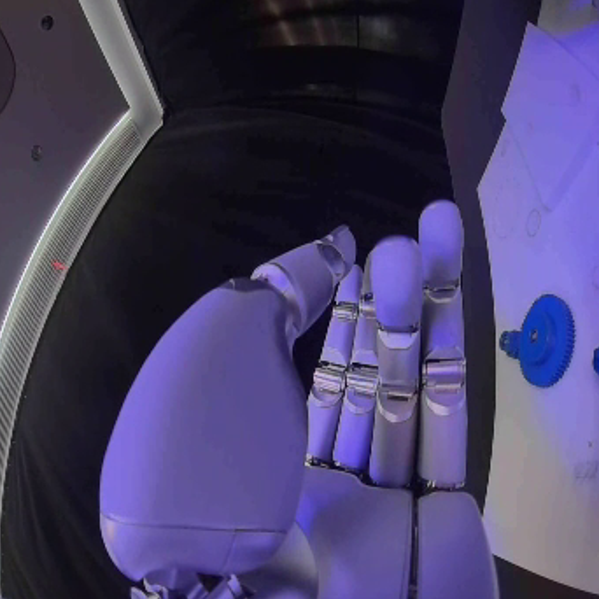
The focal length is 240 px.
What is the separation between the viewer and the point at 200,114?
4.197 ft

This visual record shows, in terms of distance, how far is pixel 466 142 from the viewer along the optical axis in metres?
0.354

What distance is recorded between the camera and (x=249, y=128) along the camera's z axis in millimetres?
1067

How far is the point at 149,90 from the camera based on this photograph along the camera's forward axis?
126.5cm

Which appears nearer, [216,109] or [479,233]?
[479,233]

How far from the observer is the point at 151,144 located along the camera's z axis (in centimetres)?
127.0

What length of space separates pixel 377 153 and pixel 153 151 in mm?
1294

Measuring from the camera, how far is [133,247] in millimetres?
861

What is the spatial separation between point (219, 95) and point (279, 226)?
1.132m

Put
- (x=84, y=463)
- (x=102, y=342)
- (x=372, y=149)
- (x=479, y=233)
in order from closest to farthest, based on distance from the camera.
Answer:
(x=479, y=233) → (x=84, y=463) → (x=102, y=342) → (x=372, y=149)

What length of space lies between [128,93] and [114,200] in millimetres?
695

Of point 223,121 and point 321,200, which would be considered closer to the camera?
point 321,200

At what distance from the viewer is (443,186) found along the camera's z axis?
29.83 inches

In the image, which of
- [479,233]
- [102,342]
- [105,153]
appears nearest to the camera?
[479,233]

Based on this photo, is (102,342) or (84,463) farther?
(102,342)

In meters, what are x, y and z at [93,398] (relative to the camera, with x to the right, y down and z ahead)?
(-0.734, 0.270, 0.612)

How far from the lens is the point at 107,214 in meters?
1.034

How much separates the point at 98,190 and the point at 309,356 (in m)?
1.445

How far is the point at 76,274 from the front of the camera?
2.916 feet

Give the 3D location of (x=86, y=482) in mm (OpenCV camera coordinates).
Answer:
(-727, 489, 498)

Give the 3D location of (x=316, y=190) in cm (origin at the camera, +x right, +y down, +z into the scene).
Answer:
(6.1, -31.0, 80.8)

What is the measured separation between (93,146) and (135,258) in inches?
33.89

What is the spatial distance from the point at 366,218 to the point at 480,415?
23.77 inches
